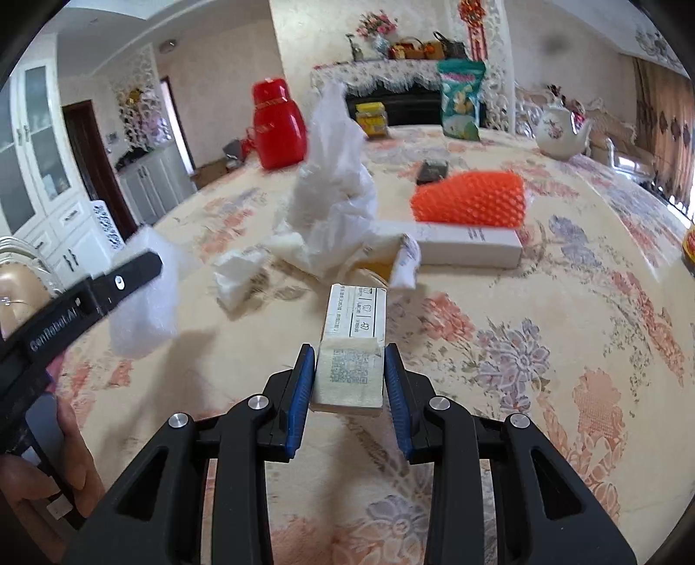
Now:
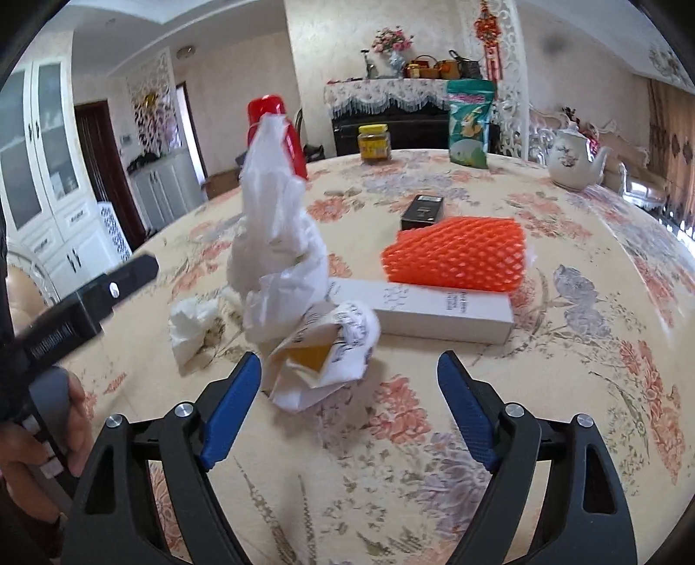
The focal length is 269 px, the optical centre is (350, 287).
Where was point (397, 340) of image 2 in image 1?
[431, 268]
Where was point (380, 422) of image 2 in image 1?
[433, 326]
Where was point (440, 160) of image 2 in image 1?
[434, 134]
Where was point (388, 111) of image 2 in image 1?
[375, 93]
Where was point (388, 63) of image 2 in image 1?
[373, 46]
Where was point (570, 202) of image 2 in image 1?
[558, 168]
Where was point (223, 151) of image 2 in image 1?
[210, 141]
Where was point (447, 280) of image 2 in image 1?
[464, 219]
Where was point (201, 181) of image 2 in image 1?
[190, 172]
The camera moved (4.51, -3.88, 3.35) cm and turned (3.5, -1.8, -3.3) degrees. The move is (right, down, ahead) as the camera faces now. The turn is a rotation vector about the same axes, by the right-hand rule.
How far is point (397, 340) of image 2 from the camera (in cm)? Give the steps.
Match in image 1: (431, 268)
Lens distortion: small
Corrected for the turn = (431, 268) rotated by (-3.5, 1.8, 3.3) degrees = (441, 289)
Disparity in y = 289 − 340 = -51 px
Pixels from centre = 289 − 287 = 2 px
Depth = (focal length × move down − pixels from centre × move ahead) / disparity = (269 × (-3.88) − 2 × 3.35) / (-51) = (-1043.72 − 6.7) / (-51) = -1050.42 / (-51) = 20.6 cm
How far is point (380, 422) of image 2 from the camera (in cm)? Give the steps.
Match in image 1: (433, 326)
Lens distortion: too large to triangulate
Depth ≈ 14.8 cm
